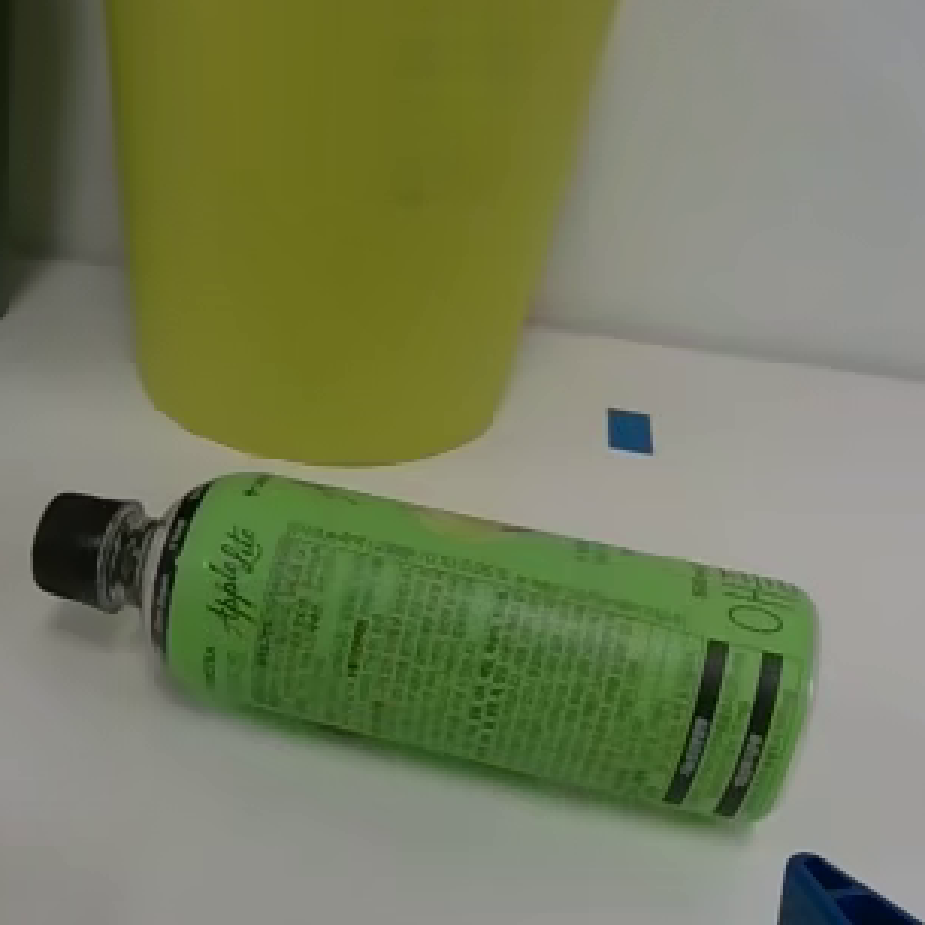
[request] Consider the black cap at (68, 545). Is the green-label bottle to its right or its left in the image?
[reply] Right
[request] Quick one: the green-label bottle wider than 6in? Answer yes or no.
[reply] No
